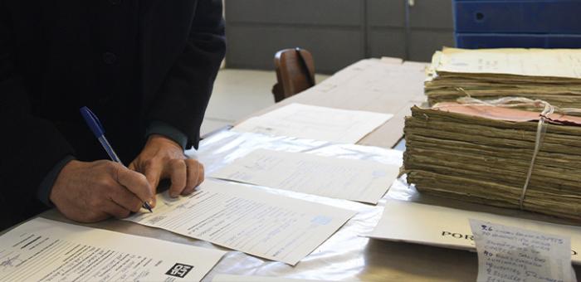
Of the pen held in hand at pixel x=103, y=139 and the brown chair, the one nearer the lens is the pen held in hand.
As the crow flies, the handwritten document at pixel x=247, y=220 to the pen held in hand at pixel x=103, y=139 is 22.4 centimeters.
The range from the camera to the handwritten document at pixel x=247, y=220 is 109.4 centimeters.
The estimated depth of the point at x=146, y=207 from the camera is 112.8 centimeters.
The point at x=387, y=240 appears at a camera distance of 103.0 centimeters.
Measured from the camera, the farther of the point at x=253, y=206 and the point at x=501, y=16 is the point at x=501, y=16.
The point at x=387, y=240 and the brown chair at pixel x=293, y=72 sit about 125.9 centimeters from each other.
